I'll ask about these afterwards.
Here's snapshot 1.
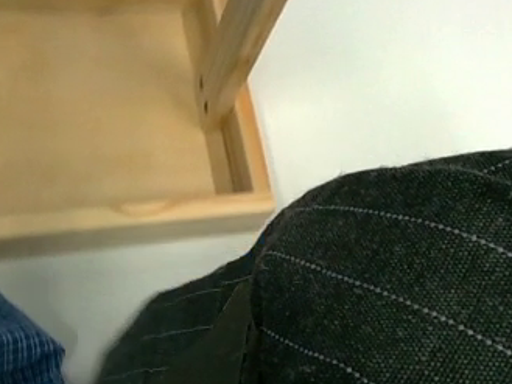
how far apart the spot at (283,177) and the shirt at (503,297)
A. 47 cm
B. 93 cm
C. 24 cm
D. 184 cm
A. 47 cm
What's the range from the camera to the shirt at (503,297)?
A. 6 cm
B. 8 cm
B. 8 cm
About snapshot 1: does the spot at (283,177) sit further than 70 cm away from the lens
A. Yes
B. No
B. No
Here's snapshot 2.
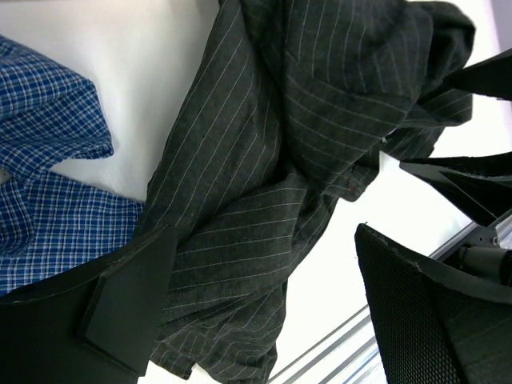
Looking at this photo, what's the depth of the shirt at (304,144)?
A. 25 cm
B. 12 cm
A. 25 cm
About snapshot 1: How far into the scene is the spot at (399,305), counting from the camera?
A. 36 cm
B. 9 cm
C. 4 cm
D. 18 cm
B. 9 cm
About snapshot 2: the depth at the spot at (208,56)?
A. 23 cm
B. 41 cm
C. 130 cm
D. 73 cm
A. 23 cm
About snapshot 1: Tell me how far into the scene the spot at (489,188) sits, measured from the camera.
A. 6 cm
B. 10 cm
B. 10 cm
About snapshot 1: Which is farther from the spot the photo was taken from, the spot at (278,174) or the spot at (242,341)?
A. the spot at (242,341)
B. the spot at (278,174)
B. the spot at (278,174)
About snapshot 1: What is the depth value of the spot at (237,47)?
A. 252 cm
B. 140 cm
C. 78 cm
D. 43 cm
D. 43 cm
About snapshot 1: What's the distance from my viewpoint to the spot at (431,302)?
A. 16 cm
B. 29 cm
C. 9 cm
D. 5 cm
C. 9 cm
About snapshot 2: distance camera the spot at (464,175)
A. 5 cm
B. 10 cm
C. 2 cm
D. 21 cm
D. 21 cm
